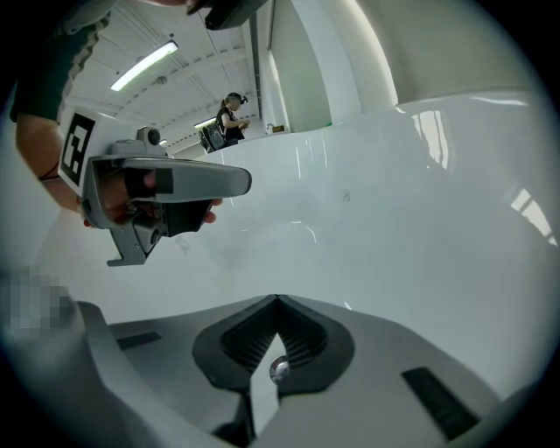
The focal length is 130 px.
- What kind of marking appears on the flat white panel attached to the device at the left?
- It bears a black-and-white square pattern resembling a fiducial marker.
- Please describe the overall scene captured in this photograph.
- A wide-angle view shows a glossy white surface with a gripper in the foreground holding a pointed metal piece. At the left, someone's hand holds a second grey and black device. Another individual wearing dark clothing stands in the background of a bright room with ceiling lights.
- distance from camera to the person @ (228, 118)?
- 44.2 inches
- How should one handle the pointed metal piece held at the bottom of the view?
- Carefully, keeping fingers away from the tip.
